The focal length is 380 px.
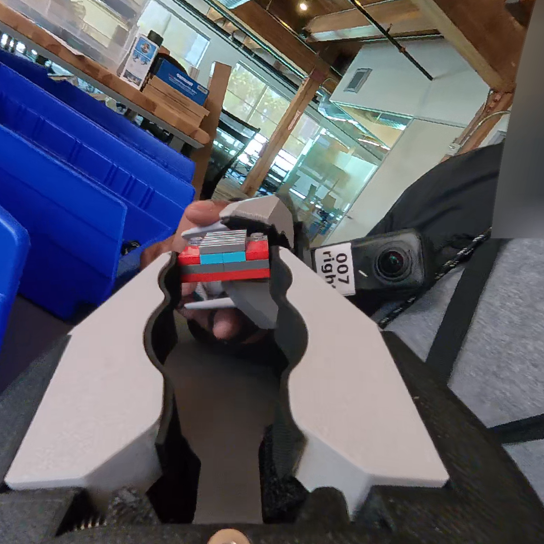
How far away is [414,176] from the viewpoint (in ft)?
15.600

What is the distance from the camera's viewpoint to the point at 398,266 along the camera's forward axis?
275 millimetres

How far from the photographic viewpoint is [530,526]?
0.059 meters

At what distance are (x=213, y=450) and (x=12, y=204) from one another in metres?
0.208

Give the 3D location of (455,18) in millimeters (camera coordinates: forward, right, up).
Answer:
(3635, 1524, 2130)

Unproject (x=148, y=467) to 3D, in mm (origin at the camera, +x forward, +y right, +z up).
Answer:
(67, -23, -36)

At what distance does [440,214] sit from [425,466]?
0.334 metres

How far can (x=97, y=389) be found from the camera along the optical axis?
0.074 metres

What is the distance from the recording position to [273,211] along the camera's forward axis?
0.645 feet

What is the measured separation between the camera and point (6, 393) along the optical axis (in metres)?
0.071

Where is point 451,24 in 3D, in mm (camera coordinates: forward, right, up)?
(3690, 1513, 2121)

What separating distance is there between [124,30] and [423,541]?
1645 millimetres

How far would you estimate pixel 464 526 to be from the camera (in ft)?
0.191

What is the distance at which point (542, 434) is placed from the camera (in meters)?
0.206

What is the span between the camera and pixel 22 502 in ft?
0.176
